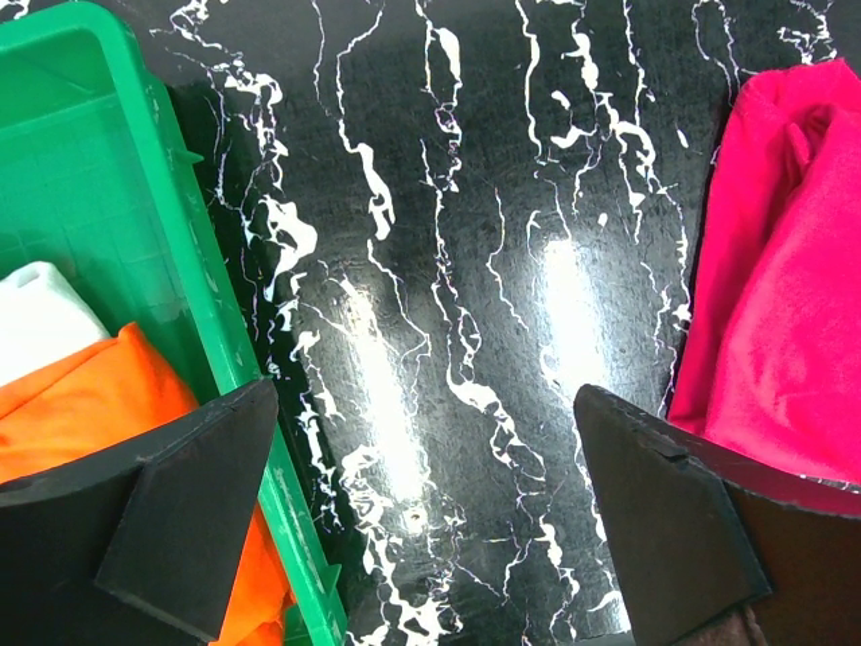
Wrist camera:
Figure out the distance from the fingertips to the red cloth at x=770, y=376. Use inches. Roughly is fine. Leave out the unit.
9
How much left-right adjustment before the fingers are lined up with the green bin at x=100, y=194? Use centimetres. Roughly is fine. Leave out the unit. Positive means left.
+19
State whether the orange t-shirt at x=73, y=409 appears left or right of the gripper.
left
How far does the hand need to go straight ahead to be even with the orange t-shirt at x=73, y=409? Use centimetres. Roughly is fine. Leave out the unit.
5
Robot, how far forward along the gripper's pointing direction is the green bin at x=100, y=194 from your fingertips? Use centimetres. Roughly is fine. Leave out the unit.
16
